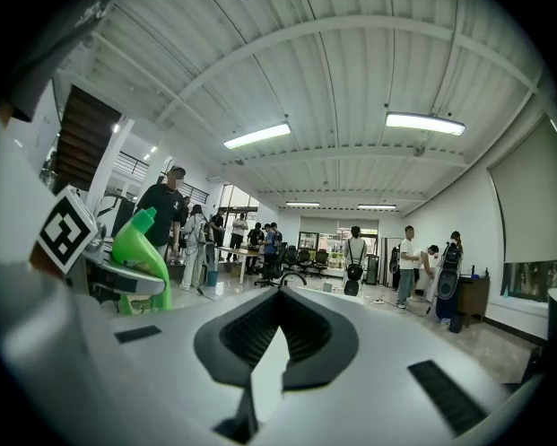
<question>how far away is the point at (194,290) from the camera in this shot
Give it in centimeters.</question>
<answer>Somewhere near 213.4 cm.</answer>
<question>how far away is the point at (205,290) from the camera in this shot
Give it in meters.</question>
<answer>The depth is 2.281 m.</answer>
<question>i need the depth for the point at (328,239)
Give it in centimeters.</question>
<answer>It's about 503.2 cm away.</answer>
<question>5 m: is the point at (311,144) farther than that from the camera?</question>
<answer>no</answer>
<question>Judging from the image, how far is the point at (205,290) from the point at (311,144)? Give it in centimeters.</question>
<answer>The distance is about 345.8 cm.</answer>
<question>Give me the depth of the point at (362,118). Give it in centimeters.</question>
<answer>About 151.2 cm from the camera.</answer>
